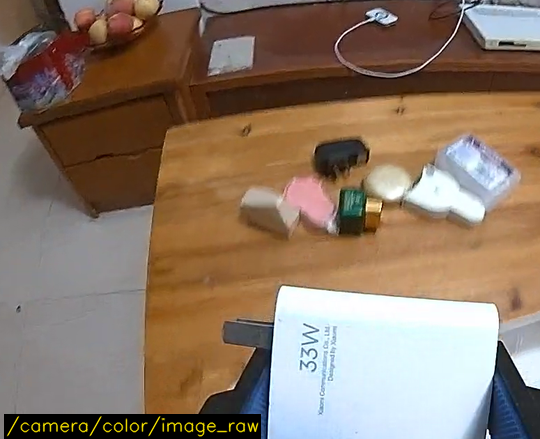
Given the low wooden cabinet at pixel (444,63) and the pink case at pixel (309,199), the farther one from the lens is the low wooden cabinet.
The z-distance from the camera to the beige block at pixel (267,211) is 0.419 meters.
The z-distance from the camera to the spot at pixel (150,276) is 0.436 meters.
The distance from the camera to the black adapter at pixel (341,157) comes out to 0.459 meters.
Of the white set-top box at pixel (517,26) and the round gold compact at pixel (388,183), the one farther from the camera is the white set-top box.
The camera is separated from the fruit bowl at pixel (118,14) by 0.991 meters.
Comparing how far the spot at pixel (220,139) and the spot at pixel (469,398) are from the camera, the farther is the spot at pixel (220,139).
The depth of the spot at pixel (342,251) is 0.418 meters.
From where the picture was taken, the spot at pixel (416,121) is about 0.510 meters away.
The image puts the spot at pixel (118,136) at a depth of 1.087 meters.
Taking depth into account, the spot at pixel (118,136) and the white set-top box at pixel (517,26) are 1.183 meters apart.
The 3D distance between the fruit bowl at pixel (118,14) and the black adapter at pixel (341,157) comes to 0.863 meters.
